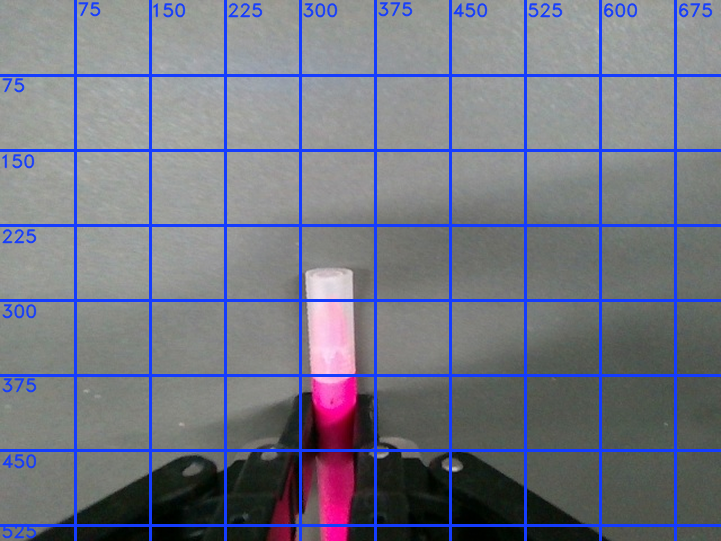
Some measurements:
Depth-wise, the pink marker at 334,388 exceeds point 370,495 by 4.6 cm.
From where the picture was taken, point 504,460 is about 16.7 cm away.
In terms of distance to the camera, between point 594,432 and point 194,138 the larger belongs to point 594,432.
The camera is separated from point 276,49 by 13.0 cm.
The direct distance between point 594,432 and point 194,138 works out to 17.7 cm.
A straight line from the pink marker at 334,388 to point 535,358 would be 7.4 cm long.
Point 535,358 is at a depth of 15.8 cm.
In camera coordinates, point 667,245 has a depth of 15.0 cm.
